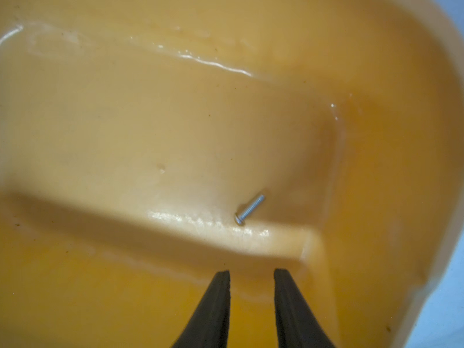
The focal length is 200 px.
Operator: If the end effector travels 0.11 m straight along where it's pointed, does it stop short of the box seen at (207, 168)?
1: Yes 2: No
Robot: 2
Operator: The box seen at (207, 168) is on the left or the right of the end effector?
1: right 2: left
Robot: 2
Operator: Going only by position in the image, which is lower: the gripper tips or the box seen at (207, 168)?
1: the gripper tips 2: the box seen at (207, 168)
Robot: 1
